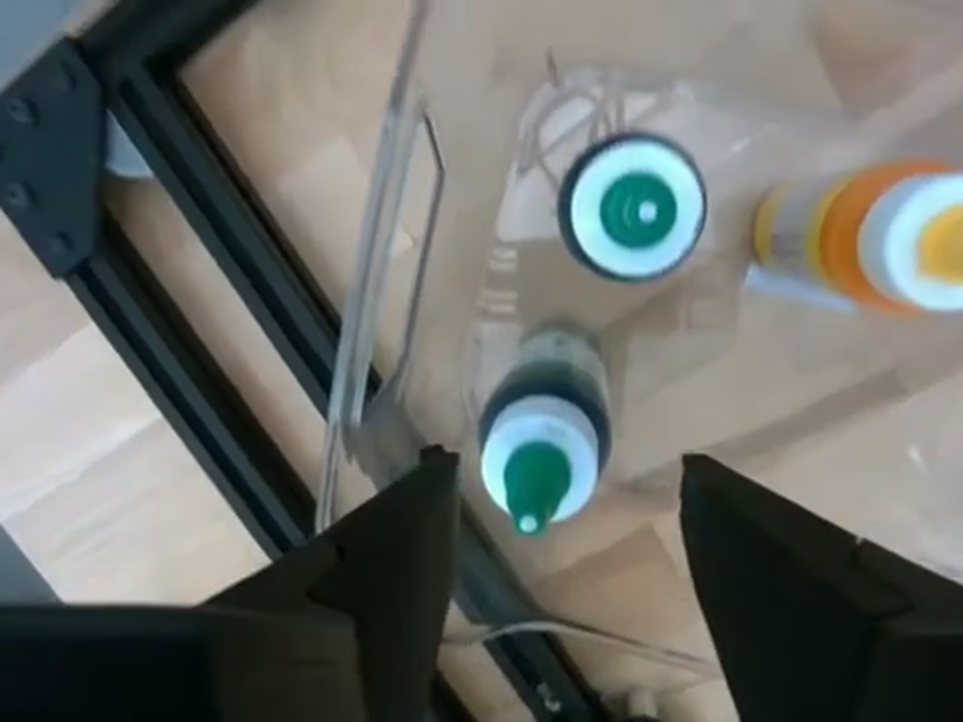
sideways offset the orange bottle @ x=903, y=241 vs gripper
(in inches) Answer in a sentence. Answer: The sideways correction needed to align the end effector with the orange bottle @ x=903, y=241 is 2.8 in to the right.
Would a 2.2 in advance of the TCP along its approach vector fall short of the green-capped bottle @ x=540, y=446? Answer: no
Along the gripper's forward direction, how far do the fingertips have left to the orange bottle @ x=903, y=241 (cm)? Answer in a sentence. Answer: The fingertips would come level with the orange bottle @ x=903, y=241 after a forward move of 3.5 cm.
